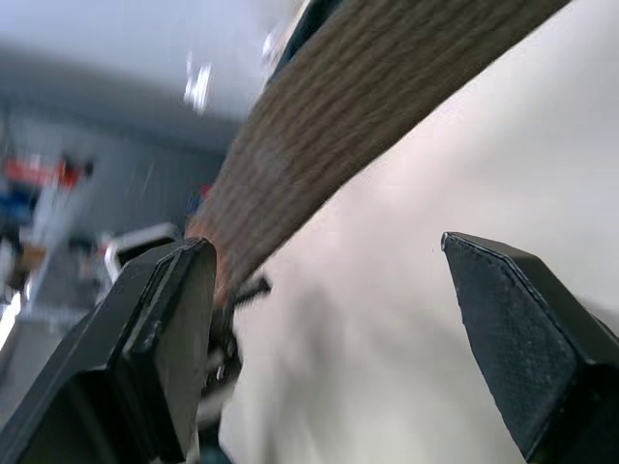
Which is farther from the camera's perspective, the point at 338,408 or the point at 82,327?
the point at 338,408

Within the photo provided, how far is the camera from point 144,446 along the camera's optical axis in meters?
0.060

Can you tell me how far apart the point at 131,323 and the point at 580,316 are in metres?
0.071

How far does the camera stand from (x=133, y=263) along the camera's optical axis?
2.88 inches

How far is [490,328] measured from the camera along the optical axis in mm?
77

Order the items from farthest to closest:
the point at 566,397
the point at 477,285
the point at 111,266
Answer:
the point at 111,266
the point at 477,285
the point at 566,397

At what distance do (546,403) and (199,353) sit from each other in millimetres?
63

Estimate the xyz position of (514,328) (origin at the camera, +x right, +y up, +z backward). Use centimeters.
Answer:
(3.7, -1.9, -6.9)

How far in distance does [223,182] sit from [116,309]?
0.060 meters

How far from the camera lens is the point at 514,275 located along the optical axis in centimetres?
6.9

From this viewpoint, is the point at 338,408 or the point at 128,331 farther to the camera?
the point at 338,408

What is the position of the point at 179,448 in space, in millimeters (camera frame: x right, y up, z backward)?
(-22, -38, -64)

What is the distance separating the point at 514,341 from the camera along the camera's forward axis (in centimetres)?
6.9

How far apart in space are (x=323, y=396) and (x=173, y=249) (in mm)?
238

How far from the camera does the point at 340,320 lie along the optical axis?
10.88 inches

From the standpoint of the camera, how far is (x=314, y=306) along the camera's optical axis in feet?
1.102

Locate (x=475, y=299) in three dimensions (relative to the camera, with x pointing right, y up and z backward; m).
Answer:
(0.037, -0.016, -0.084)

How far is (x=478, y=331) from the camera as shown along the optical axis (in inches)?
3.31

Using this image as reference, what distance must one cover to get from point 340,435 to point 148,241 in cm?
17.5

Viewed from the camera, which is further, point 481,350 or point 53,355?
point 481,350

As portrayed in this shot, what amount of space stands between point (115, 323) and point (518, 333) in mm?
68

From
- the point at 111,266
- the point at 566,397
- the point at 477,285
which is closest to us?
the point at 566,397

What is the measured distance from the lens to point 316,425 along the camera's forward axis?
282 mm
